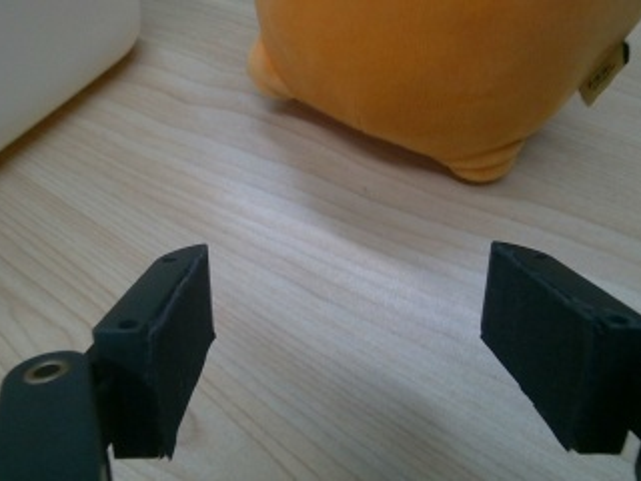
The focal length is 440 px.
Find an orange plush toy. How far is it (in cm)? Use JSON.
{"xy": [447, 75], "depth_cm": 13.0}
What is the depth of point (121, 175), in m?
0.179
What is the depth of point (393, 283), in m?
0.147
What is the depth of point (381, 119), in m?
0.152
